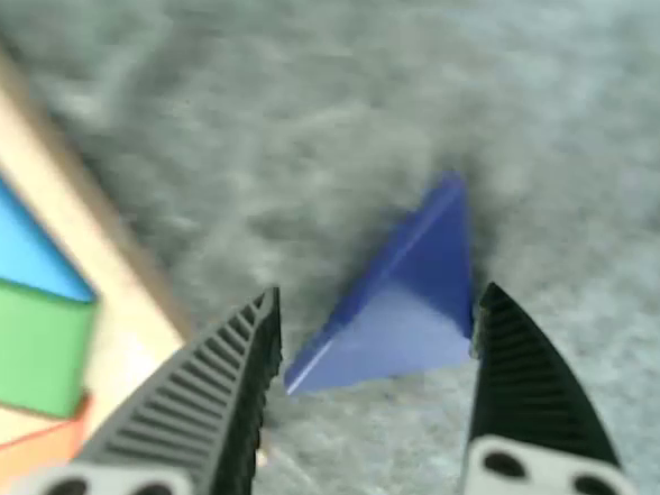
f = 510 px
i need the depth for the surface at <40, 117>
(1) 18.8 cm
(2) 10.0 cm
2
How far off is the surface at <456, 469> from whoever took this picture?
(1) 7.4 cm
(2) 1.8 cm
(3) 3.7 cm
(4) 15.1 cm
4
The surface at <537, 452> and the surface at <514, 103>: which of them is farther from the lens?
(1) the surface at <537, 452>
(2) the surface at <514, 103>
2
